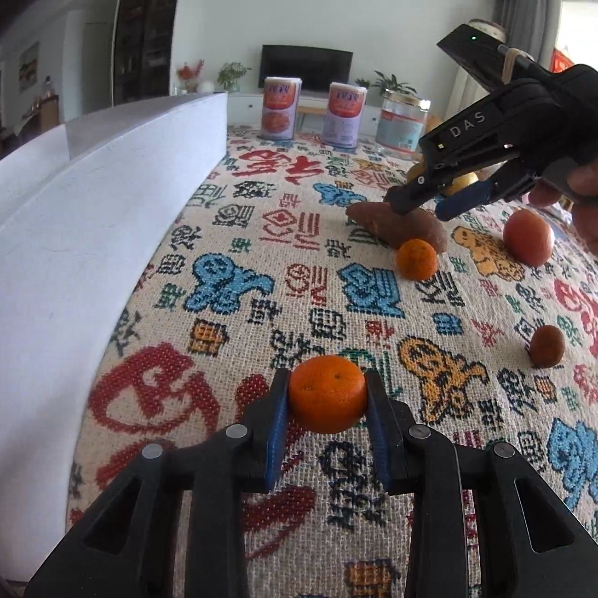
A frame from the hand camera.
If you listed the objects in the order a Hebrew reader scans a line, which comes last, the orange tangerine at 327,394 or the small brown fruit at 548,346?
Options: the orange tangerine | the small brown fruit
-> the orange tangerine
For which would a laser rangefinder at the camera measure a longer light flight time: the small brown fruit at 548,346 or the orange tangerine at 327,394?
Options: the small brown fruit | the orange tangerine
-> the small brown fruit
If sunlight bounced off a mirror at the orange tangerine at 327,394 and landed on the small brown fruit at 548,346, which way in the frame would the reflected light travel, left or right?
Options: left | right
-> right
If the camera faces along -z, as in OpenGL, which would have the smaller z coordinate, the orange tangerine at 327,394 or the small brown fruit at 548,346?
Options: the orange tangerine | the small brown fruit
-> the small brown fruit
